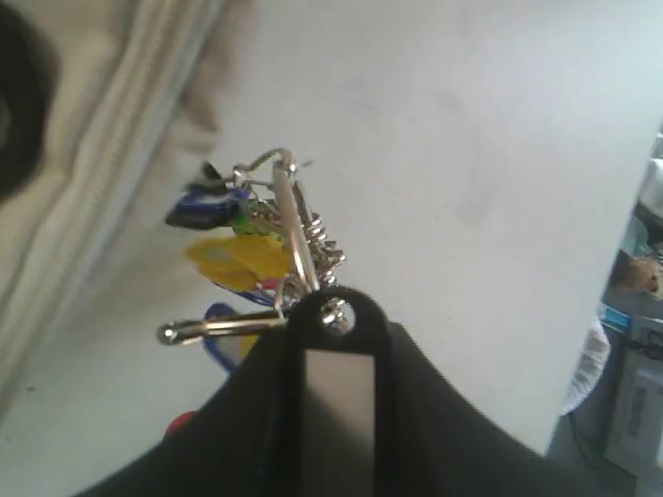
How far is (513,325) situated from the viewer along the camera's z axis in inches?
14.88

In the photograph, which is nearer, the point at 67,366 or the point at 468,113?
the point at 67,366

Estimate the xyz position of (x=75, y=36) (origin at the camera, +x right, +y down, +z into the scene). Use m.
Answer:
(-0.111, -0.083, 0.225)

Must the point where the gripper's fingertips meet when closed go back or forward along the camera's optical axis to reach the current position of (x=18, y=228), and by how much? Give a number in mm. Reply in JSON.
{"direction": "forward", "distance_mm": 103}

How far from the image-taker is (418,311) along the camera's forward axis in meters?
0.34

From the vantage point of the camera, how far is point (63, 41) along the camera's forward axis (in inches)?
8.79

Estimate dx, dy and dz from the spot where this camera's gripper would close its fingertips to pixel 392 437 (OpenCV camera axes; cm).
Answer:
(0.7, -0.4, -4.7)

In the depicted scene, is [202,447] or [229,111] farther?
[229,111]

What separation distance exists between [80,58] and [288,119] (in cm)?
11.2

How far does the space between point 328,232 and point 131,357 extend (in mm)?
130

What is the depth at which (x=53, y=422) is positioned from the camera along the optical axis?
25.4cm

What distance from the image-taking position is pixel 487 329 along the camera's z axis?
369 mm

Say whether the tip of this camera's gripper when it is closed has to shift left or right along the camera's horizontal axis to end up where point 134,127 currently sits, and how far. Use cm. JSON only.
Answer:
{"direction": "left", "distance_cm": 9.4}

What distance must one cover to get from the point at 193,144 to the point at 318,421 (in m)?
0.22

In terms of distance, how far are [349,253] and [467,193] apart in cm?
9.8

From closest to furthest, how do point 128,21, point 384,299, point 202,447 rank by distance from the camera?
point 202,447, point 128,21, point 384,299

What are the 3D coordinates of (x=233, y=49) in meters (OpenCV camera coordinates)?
(-0.053, -0.097, 0.281)

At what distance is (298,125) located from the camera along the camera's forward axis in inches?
11.89

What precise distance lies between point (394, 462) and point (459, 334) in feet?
1.01

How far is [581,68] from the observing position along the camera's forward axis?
388mm

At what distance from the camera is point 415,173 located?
0.34 meters

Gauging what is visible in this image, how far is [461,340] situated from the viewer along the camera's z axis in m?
0.36

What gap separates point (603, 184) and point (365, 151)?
0.21m

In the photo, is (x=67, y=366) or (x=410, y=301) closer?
(x=67, y=366)

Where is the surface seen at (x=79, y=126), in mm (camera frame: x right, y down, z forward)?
(-111, -44, 228)

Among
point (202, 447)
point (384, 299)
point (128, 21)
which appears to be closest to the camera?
point (202, 447)

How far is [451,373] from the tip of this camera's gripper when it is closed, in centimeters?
26.2
